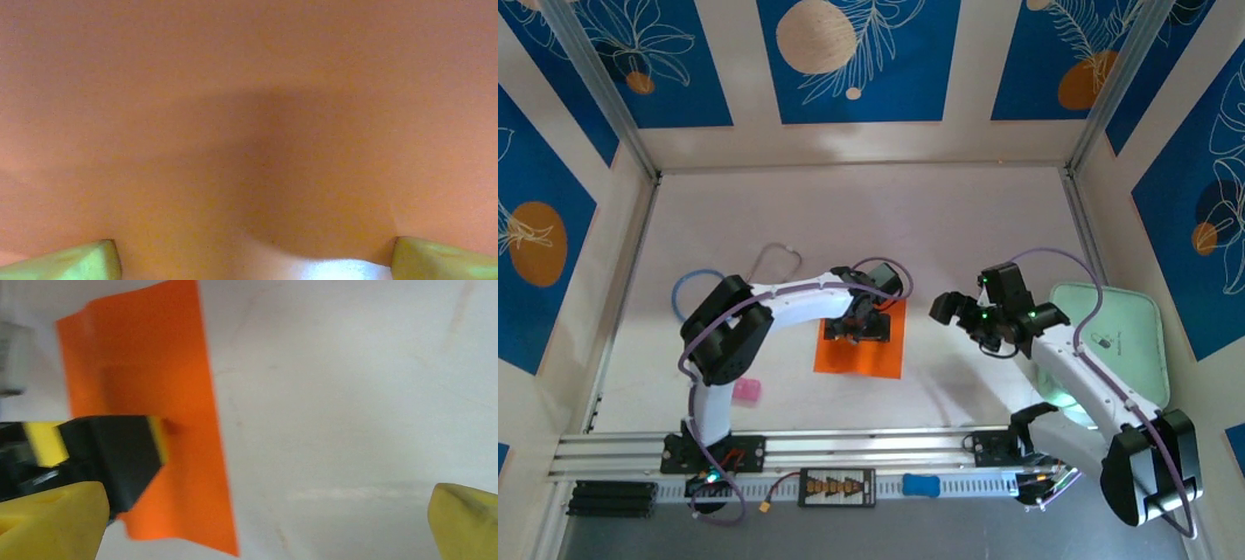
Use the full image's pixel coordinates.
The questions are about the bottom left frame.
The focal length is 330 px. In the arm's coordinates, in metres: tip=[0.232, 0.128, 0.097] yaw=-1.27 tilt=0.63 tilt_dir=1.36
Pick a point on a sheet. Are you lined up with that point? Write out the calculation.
Sheet: pixel (183, 466)
Where the gripper would land if it went straight down: (359, 424)
Error right in the picture ≈ -0.129 m
Error up in the picture ≈ -0.055 m
Picture right, in the arm's axes = (cos(yaw), sin(yaw)) = (cos(-1.27), sin(-1.27)) = (0.296, -0.955)
Picture up, in the arm's axes = (-sin(yaw), cos(yaw)) = (0.955, 0.296)
Move = error right × picture right + error up × picture up = -0.129 × (0.296, -0.955) + (-0.055) × (0.955, 0.296) = (-0.091, 0.107) m
New position = tip + move = (0.232, 0.128) + (-0.091, 0.107) = (0.141, 0.235) m
Length of the move = √((-0.091)² + 0.107²) = 0.140 m
Lined up (within 0.02 m)? 0.140 ≥ 0.02, so no
